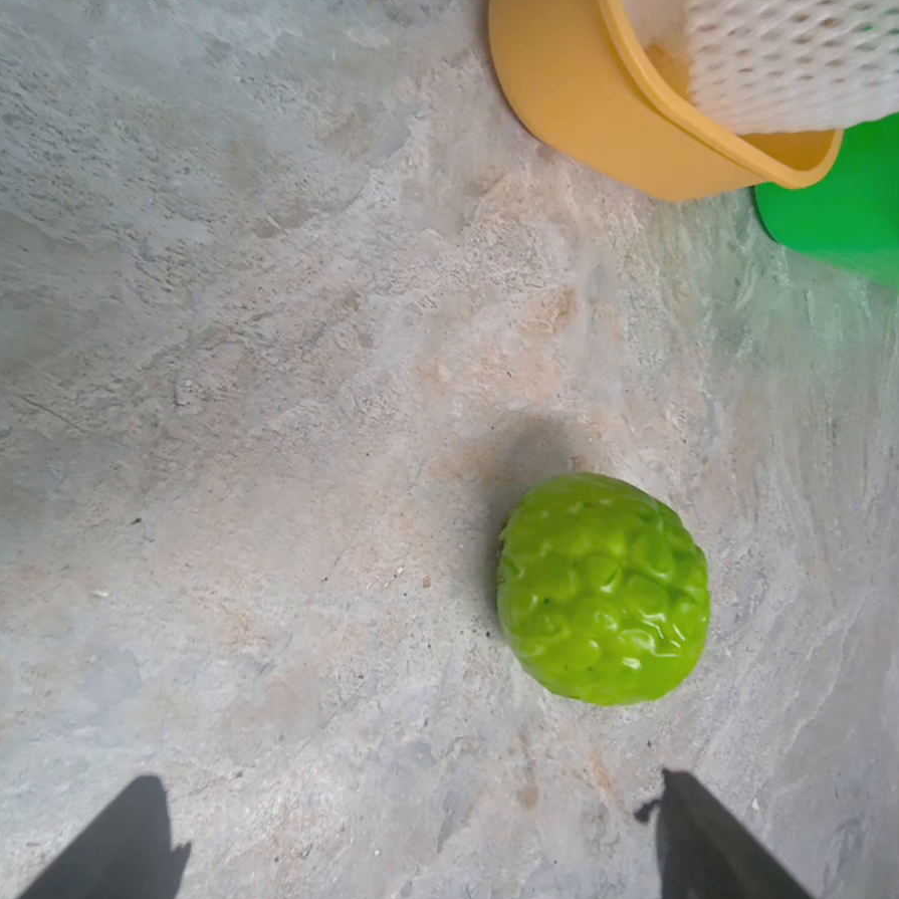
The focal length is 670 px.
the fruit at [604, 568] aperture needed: 66 mm
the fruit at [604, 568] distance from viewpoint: 206 mm
